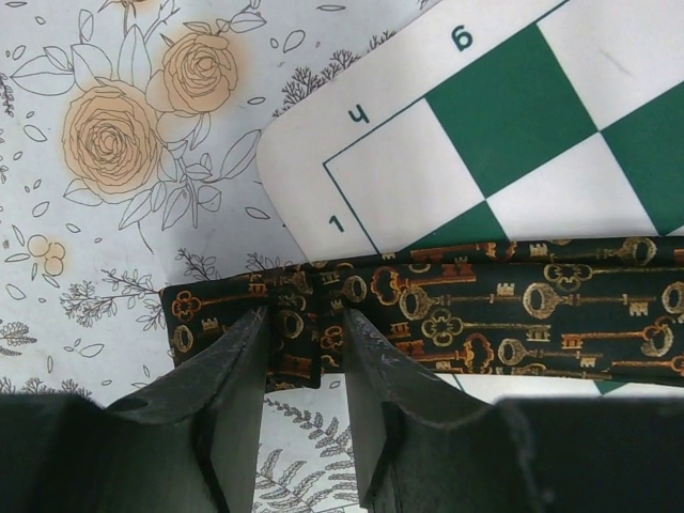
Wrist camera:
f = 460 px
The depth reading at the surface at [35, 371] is 177 millimeters.
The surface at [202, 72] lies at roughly 151 millimeters from the camera.
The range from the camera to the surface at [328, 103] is 148 millimeters.
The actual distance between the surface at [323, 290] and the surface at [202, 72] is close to 83 millimeters.
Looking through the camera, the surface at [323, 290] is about 148 millimeters away.
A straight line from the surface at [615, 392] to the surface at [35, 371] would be 213 millimeters long.
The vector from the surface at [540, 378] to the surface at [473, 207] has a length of 60 millimeters.
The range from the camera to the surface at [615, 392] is 151 millimeters.
